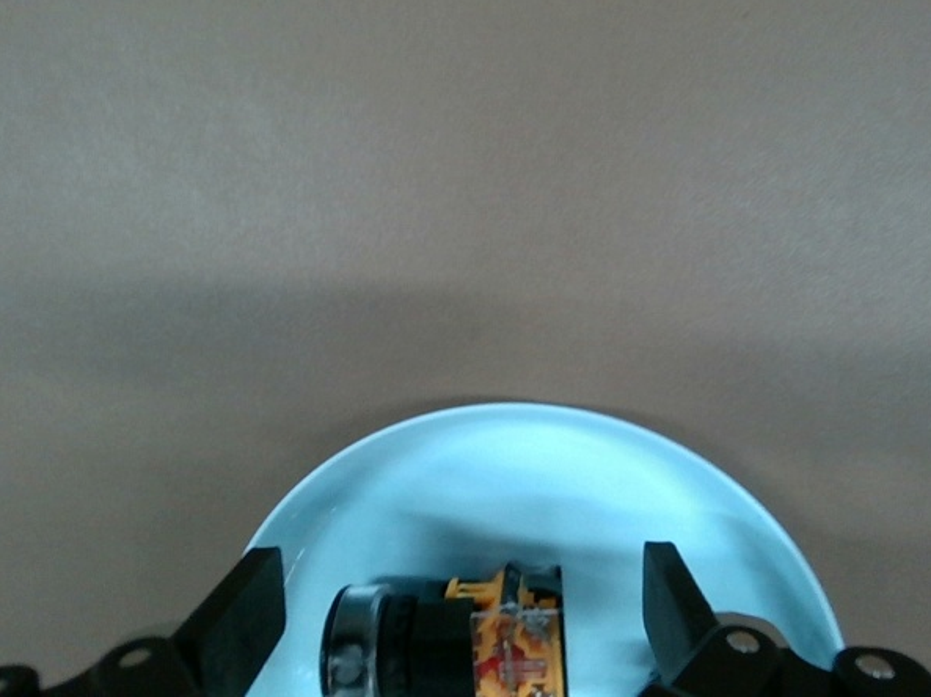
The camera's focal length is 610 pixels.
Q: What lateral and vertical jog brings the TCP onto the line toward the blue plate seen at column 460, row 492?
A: Adjust 0.1 inches to the left and 0.4 inches up.
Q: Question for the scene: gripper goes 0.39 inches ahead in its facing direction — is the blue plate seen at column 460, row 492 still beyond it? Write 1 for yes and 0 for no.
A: 1
